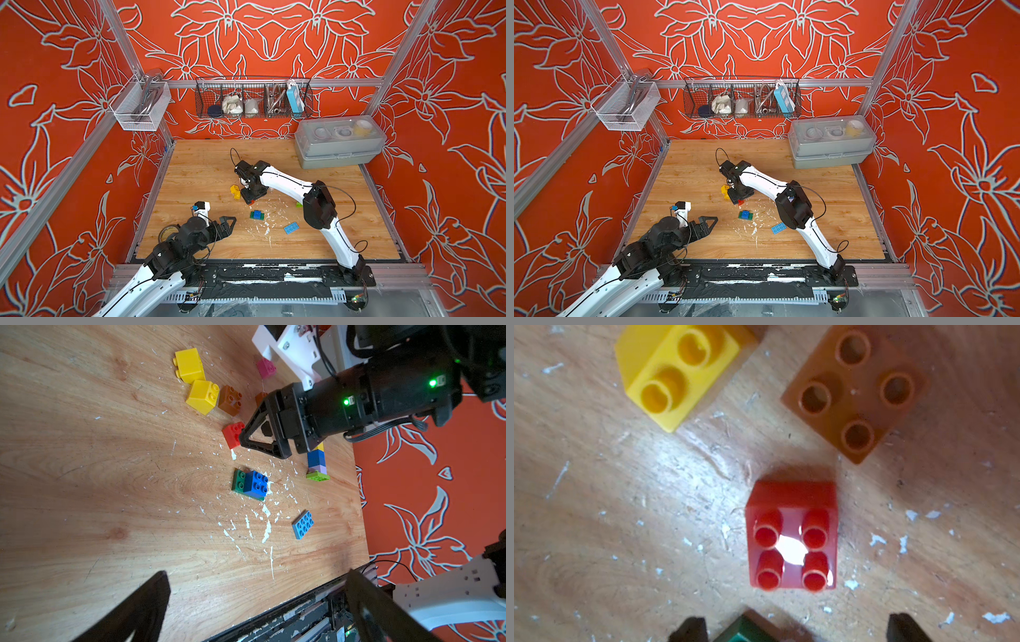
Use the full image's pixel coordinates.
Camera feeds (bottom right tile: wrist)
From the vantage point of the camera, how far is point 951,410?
0.104 meters

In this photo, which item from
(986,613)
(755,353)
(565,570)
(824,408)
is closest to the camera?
(824,408)

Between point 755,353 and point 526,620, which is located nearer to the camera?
point 755,353

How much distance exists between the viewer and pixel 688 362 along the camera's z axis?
8.1 centimetres

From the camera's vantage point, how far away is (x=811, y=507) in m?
0.107

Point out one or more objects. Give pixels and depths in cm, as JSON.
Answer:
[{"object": "red brick", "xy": [791, 536], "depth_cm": 11.1}]

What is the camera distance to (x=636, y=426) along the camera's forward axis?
0.126 meters

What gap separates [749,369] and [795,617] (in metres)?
0.105

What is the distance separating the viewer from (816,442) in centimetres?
11.7

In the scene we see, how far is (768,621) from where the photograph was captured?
0.508ft

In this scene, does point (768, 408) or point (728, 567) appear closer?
point (768, 408)

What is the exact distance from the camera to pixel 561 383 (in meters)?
0.124

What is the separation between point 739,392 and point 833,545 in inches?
2.40

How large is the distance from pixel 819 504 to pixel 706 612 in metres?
0.083

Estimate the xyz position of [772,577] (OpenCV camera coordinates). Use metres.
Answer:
(0.002, 0.031, 0.117)

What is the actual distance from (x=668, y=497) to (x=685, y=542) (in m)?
0.021

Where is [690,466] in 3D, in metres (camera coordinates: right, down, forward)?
(-0.029, -0.007, 0.129)

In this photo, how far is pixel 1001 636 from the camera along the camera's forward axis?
5.44 inches
